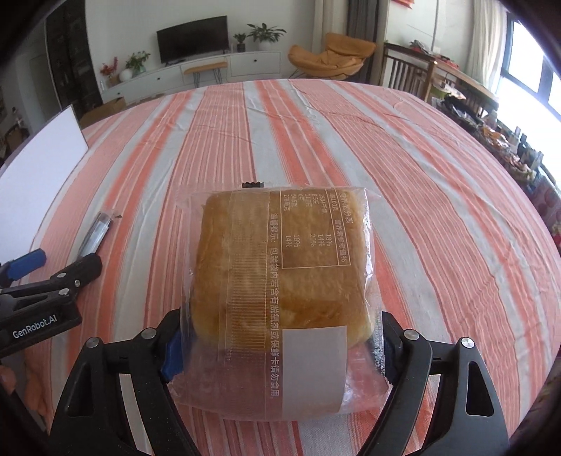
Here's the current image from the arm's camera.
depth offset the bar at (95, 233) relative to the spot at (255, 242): 41 millimetres
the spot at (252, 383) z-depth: 65 millimetres
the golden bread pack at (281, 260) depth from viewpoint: 86 millimetres
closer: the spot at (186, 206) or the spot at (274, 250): the spot at (274, 250)
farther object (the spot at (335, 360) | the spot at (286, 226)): the spot at (286, 226)
